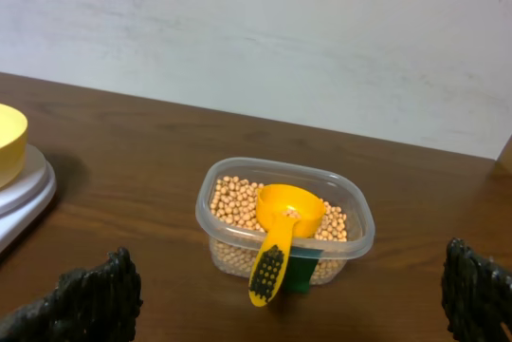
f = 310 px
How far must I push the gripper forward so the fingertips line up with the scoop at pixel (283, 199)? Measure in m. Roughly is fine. 0.20 metres
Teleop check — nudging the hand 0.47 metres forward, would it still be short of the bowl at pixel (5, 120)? No
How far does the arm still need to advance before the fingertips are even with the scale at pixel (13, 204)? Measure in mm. 155 millimetres
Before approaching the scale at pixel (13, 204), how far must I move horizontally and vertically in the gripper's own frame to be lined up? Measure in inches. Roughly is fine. 9 inches to the left, 3 inches down
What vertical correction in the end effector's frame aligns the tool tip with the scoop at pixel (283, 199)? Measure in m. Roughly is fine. 0.09 metres down
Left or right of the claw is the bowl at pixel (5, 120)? Left
